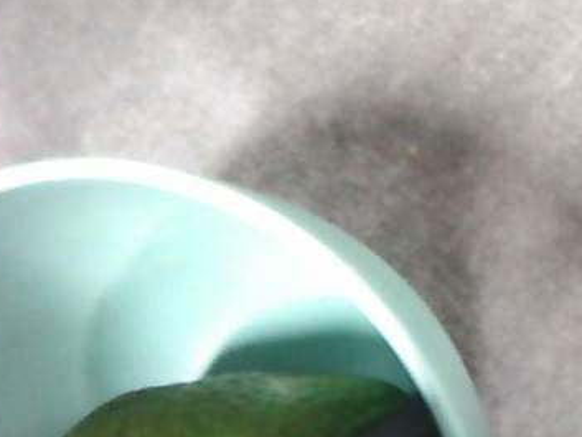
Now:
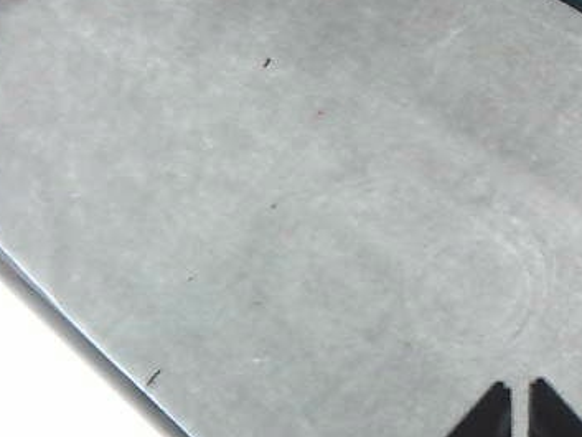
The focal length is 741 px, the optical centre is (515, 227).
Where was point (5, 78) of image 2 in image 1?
out of view
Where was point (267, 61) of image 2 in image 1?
out of view
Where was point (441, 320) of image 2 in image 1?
out of view
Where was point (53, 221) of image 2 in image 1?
out of view
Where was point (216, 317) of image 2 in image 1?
out of view
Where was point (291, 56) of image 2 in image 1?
out of view
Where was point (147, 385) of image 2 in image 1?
out of view
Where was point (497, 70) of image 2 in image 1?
out of view
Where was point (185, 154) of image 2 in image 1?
out of view
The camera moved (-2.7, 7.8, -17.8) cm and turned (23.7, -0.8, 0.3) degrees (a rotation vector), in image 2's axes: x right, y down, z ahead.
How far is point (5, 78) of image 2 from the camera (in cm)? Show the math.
Same point in image 1: out of view, so can't triangulate
Depth: about 40.4 cm
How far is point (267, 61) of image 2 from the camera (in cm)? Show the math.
Same point in image 1: out of view, so can't triangulate
Depth: about 37.1 cm
